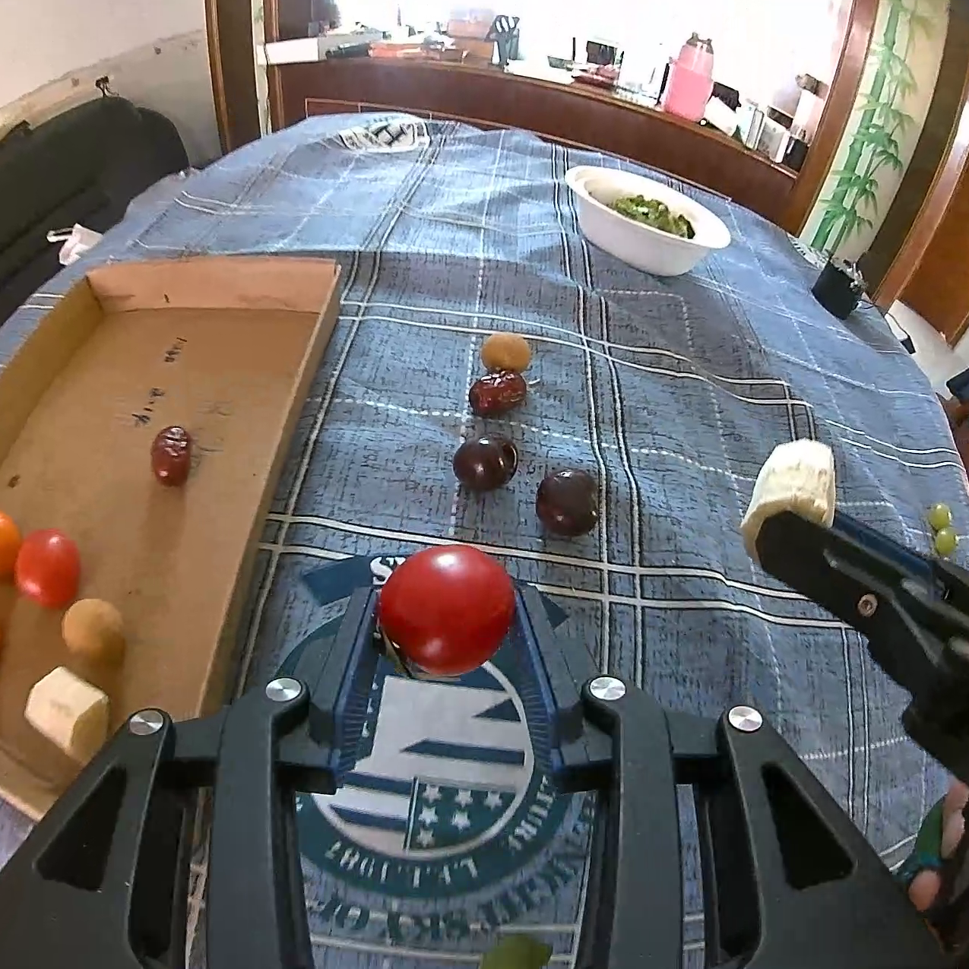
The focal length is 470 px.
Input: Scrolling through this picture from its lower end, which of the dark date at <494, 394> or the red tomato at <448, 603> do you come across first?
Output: the red tomato
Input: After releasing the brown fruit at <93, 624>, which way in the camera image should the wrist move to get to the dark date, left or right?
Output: right
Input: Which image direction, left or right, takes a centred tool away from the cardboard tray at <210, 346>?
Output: right
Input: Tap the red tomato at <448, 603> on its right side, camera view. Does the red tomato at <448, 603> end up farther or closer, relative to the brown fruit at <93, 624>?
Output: closer
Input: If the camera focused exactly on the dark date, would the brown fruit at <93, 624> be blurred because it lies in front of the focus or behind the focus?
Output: in front of the focus
